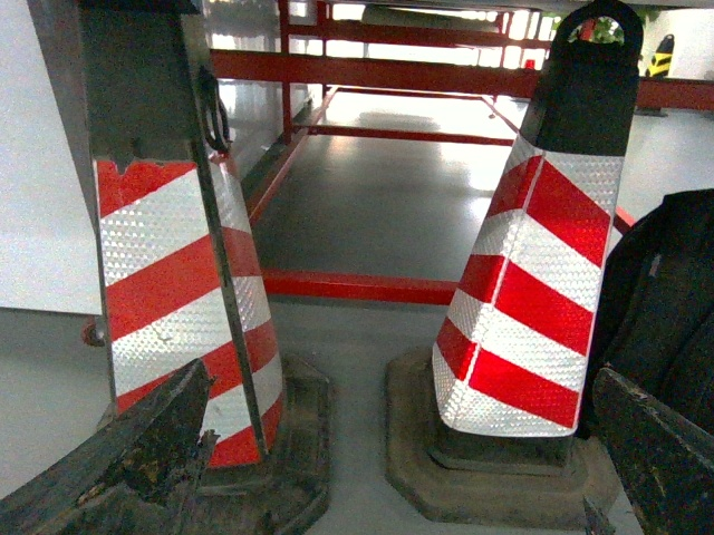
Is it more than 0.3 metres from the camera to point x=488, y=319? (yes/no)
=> yes
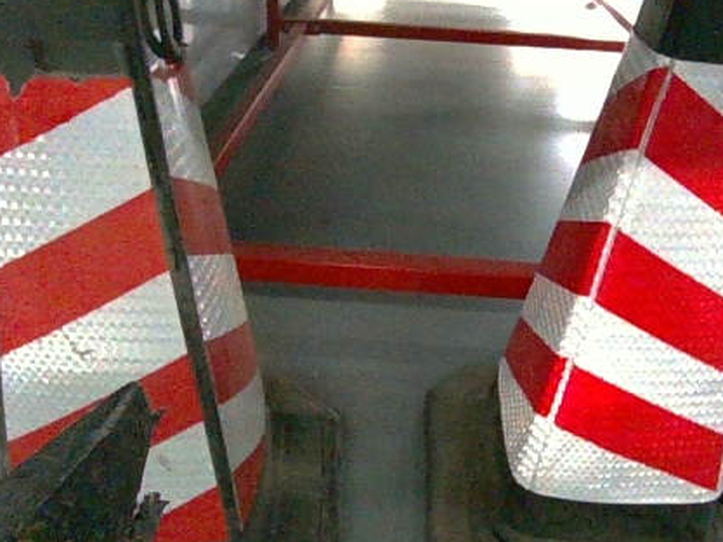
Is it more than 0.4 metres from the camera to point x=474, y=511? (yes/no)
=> yes
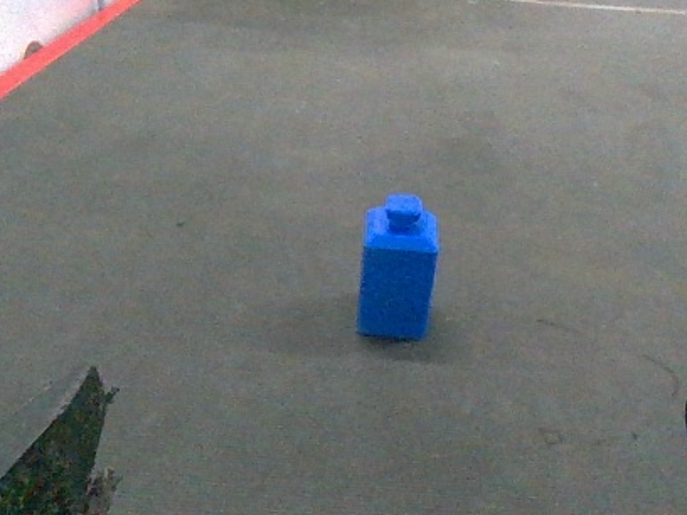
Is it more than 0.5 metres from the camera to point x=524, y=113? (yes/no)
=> yes
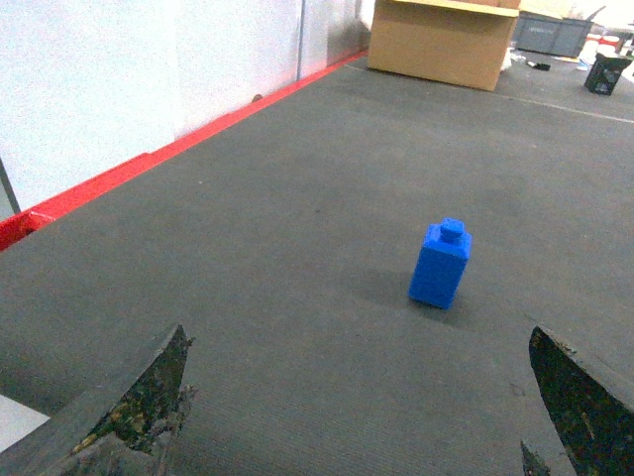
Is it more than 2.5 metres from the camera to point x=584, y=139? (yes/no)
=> no
